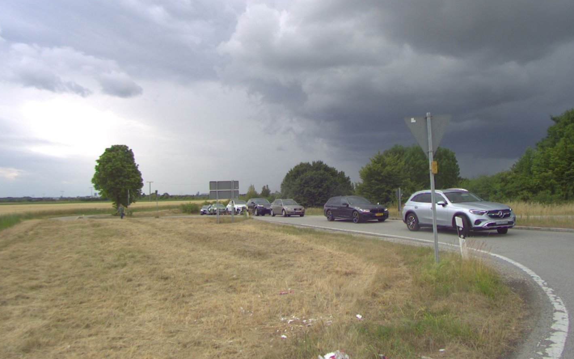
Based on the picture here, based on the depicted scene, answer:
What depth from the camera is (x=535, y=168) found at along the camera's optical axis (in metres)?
38.7

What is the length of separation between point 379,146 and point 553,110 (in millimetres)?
18601

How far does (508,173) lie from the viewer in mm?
39987

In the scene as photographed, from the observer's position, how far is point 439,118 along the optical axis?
6.87 metres

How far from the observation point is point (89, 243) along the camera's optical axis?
15.3m

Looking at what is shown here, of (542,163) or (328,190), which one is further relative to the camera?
(328,190)

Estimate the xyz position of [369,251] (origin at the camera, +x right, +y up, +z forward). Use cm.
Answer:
(218, -184, 1063)

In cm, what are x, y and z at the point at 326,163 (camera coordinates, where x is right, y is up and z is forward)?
(675, 258, 6962)

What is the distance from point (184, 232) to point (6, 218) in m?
18.5

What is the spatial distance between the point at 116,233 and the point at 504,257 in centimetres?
1675

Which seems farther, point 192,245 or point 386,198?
point 386,198

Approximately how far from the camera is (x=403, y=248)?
35.2 ft

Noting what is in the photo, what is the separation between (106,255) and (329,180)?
49.3 metres

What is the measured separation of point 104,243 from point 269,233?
660cm

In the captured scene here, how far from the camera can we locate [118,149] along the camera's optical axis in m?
47.5

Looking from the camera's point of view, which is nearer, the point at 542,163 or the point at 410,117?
the point at 410,117

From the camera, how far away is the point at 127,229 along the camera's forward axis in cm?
2294

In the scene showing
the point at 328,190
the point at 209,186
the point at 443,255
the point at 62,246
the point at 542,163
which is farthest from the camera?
the point at 328,190

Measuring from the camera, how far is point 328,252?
11.0 metres

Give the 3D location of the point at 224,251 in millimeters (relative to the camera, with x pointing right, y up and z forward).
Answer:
(-1861, -2076, 12010)

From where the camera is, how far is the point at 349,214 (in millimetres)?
22599

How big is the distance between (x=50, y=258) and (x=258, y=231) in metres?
9.08

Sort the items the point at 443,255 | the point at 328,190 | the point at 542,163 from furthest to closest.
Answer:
the point at 328,190, the point at 542,163, the point at 443,255
